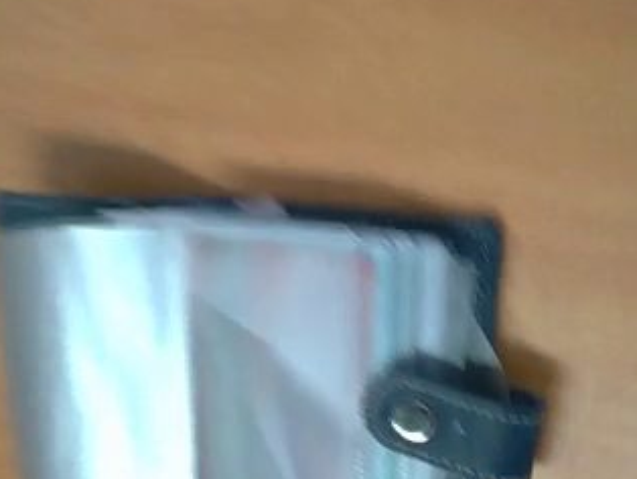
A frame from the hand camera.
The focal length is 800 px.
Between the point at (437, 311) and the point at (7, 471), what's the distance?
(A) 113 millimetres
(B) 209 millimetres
B
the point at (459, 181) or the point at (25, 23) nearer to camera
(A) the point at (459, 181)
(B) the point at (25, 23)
A
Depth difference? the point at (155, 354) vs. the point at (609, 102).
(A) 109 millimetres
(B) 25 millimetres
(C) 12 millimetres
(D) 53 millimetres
D
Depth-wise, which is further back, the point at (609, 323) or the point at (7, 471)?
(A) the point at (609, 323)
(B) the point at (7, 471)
B
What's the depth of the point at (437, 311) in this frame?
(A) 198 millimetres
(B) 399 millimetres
A
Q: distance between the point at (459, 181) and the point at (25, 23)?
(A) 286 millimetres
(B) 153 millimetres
B
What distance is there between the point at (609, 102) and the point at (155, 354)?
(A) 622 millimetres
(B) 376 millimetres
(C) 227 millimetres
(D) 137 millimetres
D
